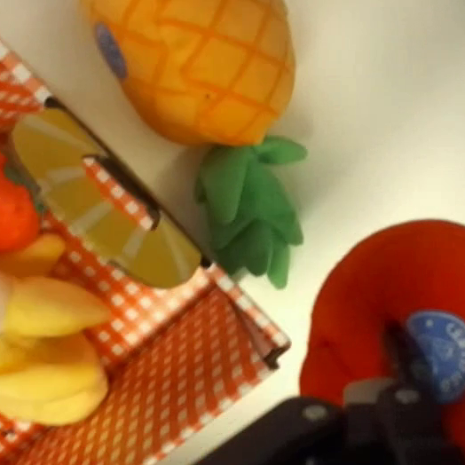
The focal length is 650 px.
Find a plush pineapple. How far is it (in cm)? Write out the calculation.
Location: (189, 19)
Endpoints: (103, 55), (293, 55)
Size in the image = 293 − 103 = 190 px
Real size ≈ 7.9 cm
Depth = focal length × real size / size in the image = 650 × 7.9 / 190 = 27.0 cm
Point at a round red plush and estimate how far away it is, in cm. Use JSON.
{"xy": [429, 264], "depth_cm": 18.2}
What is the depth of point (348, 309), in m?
0.184
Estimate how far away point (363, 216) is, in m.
0.350
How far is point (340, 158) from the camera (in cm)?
34.1
